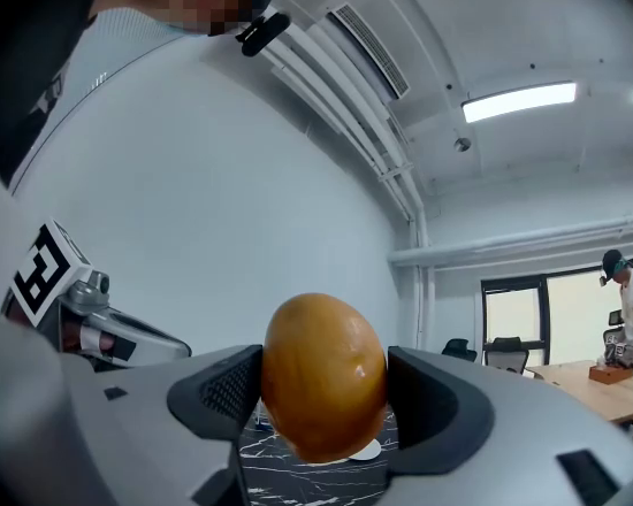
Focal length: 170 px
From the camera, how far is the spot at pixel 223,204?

Estimated at 0.917 m.

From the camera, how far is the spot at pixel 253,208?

Estimated at 1.046 m.

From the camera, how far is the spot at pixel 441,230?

Estimated at 2.138 m.

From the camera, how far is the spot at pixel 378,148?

Estimated at 1.804 m.

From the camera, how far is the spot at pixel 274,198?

Estimated at 1.159 m.

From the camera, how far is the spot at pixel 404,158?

Estimated at 1.750 m.

